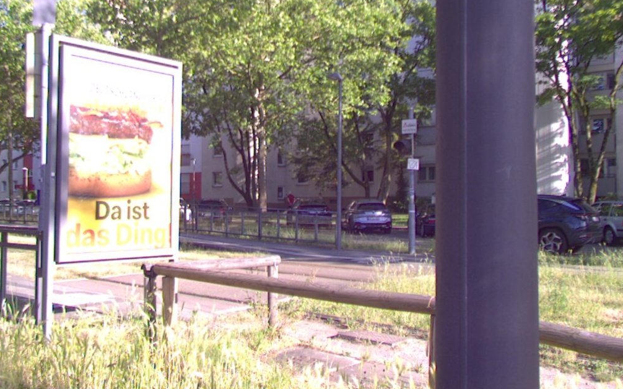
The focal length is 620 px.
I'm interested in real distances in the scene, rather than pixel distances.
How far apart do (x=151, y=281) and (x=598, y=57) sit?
30337mm

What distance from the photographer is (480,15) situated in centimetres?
199

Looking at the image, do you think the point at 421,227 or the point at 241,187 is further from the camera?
the point at 241,187

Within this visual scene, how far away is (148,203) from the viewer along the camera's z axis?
5.89m

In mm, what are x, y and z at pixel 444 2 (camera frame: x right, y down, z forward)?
(447, -631, 2124)

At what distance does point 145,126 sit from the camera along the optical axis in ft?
19.2

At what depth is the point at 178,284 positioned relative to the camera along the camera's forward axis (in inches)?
380

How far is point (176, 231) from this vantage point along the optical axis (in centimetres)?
618

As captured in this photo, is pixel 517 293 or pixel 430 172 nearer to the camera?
pixel 517 293

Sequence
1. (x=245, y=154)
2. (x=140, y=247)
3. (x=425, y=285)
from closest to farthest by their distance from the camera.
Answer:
(x=140, y=247), (x=425, y=285), (x=245, y=154)

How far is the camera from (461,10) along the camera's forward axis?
2028mm

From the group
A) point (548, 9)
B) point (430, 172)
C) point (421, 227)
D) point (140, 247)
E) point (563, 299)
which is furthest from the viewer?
point (430, 172)

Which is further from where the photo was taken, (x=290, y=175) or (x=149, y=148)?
(x=290, y=175)

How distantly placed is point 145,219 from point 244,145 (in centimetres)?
4082

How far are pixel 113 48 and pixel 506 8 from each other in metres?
4.46

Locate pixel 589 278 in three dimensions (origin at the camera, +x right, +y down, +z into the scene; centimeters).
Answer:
(450, 134, 1052)

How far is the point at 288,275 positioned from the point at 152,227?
5868 millimetres

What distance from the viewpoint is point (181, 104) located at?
247 inches

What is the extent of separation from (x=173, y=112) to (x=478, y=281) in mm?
6483

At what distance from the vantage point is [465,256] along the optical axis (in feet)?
48.1

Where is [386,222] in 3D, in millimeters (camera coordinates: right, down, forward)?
(3060, 1163, 26172)

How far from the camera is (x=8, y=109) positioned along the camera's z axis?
3676cm

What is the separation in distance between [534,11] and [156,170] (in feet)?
15.0
